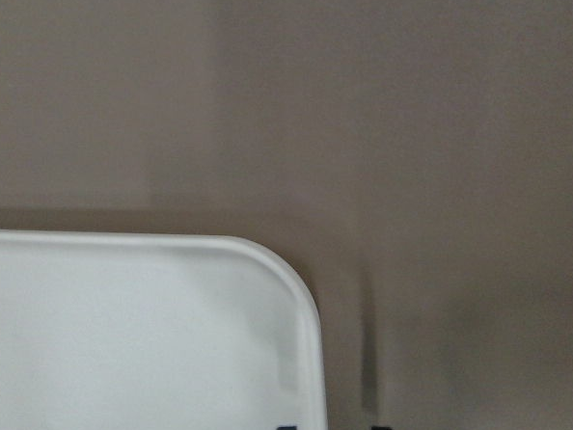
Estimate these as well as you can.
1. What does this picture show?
It shows the rounded corner of a white, rimmed object that looks like a tray or lid, lying on a plain brownish-grey surface, with two small dark tips just visible at the bottom edge.
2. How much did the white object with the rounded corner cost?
I can't tell its price from the photo.
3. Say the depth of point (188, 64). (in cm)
Approximately 15.0 centimetres.
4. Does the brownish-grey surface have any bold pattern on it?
No, it looks plain, with only soft shadows and faint changes in shade.
